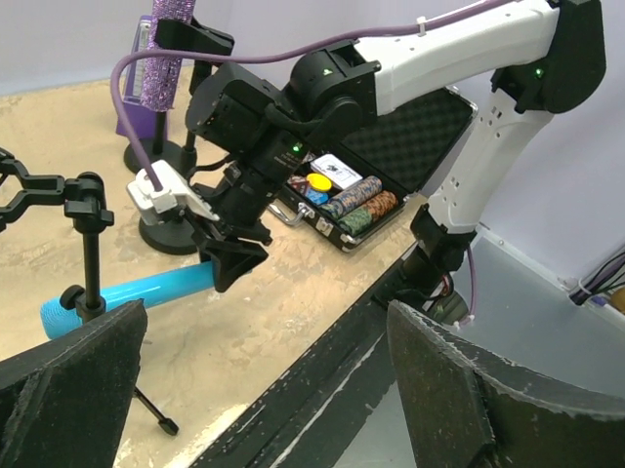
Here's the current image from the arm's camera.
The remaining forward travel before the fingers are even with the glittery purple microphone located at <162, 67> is 36.4 cm.
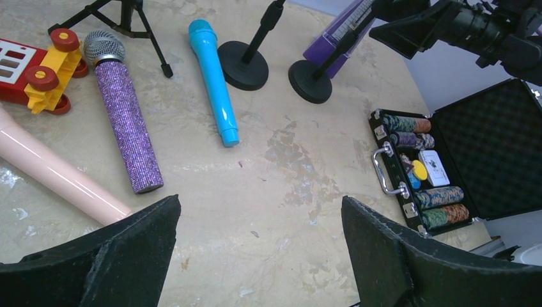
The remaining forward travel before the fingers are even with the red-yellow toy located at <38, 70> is 19.1 cm.
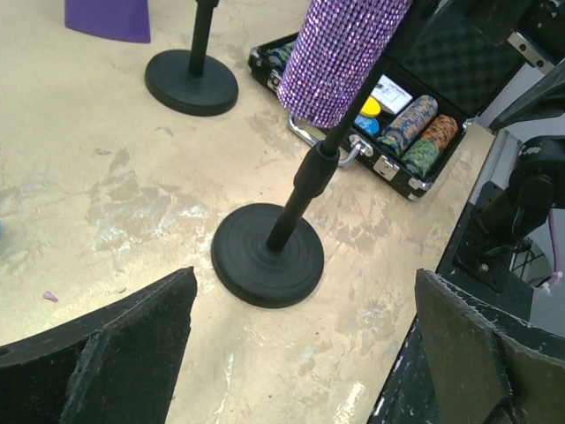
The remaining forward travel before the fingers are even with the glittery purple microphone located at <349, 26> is 7.8 cm.
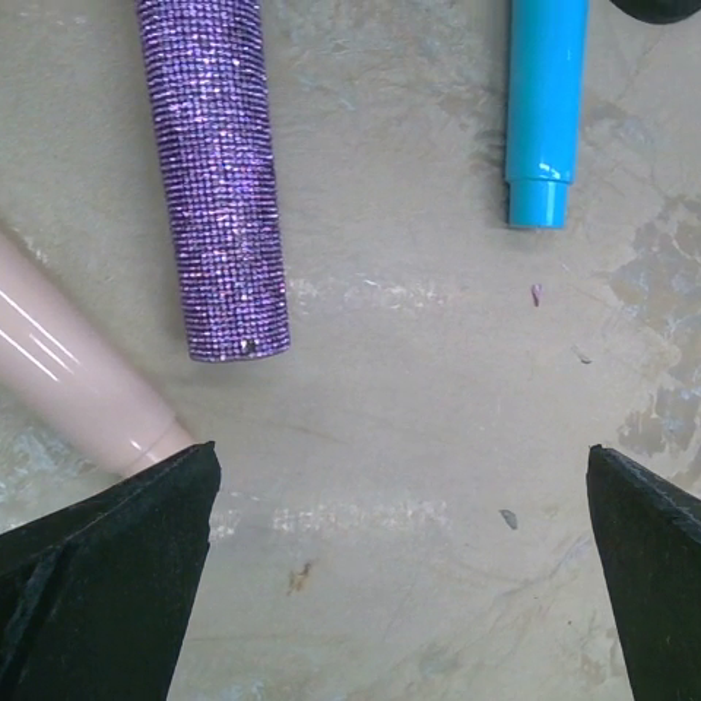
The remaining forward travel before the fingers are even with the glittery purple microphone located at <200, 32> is 12.7 cm.
